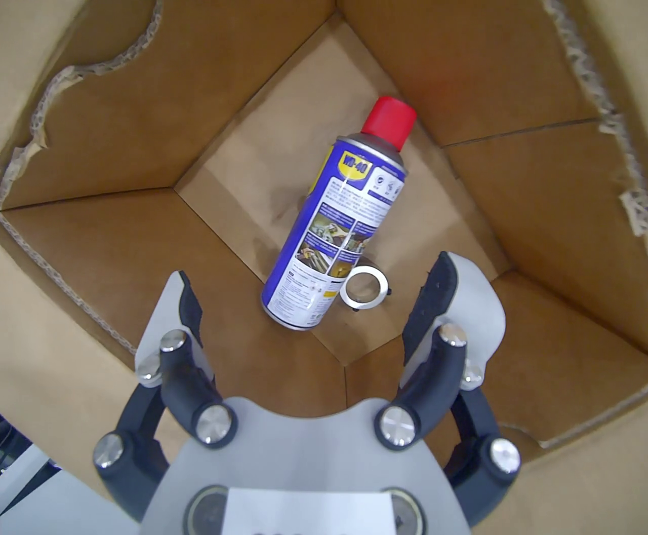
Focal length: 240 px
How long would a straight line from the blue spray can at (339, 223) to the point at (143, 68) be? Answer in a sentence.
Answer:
My estimate is 5.5 in.
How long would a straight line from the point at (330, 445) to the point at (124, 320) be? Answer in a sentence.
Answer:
My estimate is 5.3 in.
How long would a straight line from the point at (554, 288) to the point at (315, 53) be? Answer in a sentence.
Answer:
My estimate is 10.8 in.
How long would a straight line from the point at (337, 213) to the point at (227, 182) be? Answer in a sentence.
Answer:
My estimate is 5.0 in.
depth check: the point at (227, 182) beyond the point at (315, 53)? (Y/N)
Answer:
Y.
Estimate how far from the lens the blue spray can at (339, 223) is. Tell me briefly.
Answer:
Close to 7.0 in.
